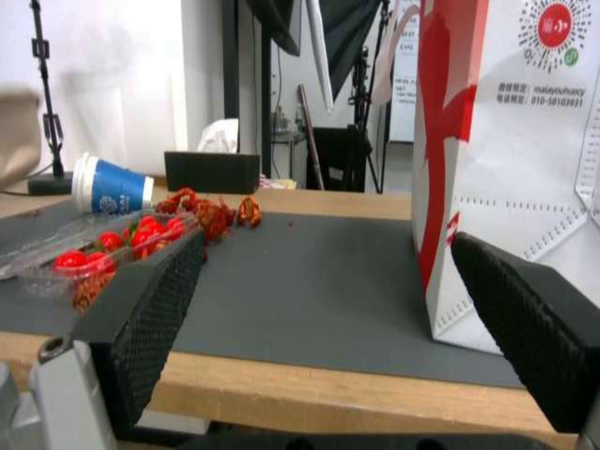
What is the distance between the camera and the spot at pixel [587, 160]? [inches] About 9 in from the camera.
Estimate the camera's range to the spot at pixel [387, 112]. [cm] Close to 262 cm.
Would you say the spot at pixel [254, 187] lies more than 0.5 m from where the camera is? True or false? True.
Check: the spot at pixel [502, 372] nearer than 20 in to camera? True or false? True.
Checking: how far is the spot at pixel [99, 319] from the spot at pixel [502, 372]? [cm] Looks like 27 cm.
